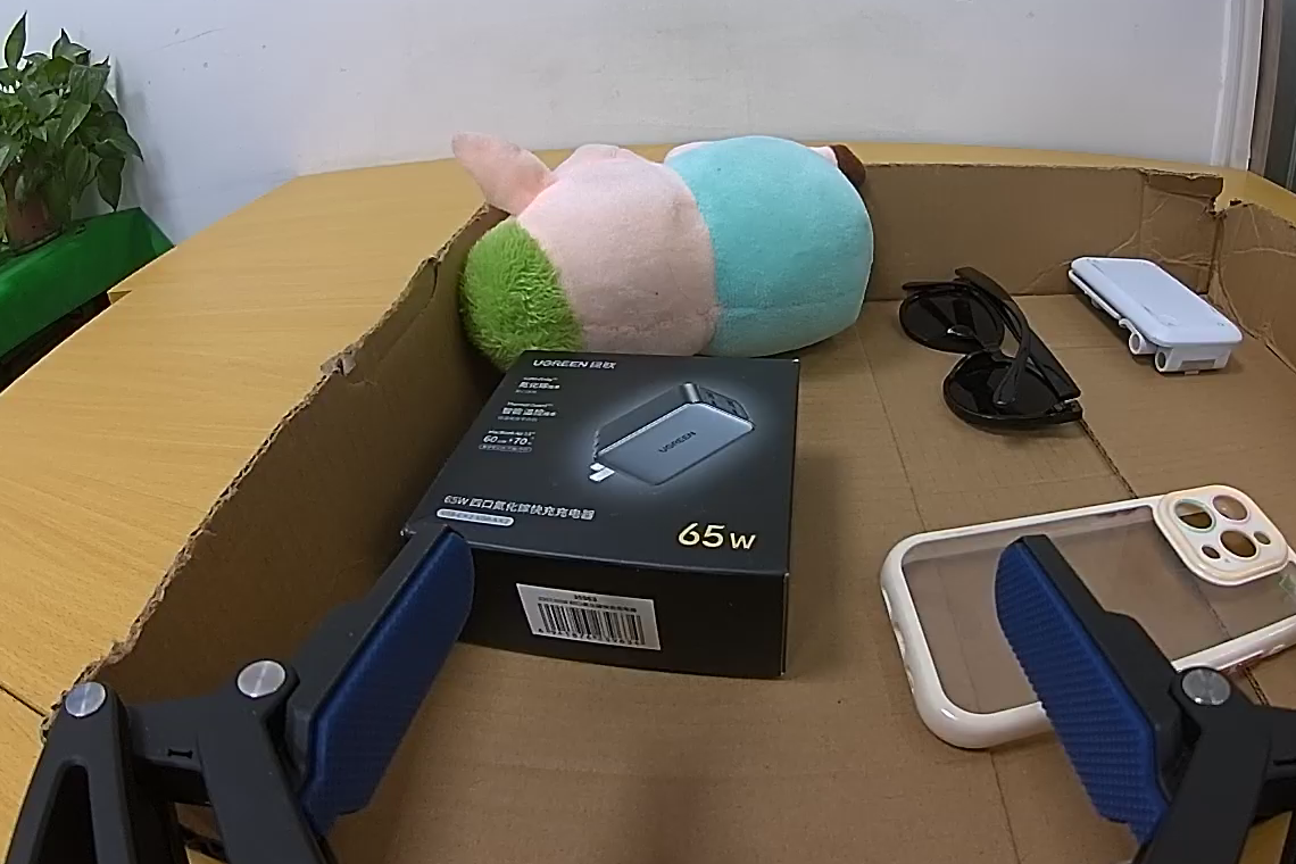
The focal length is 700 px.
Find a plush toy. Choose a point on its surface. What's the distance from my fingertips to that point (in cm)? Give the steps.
Where the fingertips would meet: pixel (723, 514), depth ≈ 13.1 cm
Plush toy: pixel (737, 243), depth ≈ 25.2 cm
Ahead = object depth − fingertip depth = 25.2 − 13.1 = 12.1 cm
Right of the fingertips ≈ 0.5 cm
Down from the fingertips ≈ -6.7 cm
Distance = √(ahead² + right² + down²) = √(12.1² + 0.5² + (-6.7)²) = 13.8 cm
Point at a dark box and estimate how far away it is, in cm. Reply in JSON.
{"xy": [616, 495], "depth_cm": 15.9}
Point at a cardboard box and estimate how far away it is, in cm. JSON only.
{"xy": [572, 829], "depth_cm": 11.8}
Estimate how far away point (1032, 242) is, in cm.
34.0
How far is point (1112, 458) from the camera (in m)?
0.224
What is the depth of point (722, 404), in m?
0.193
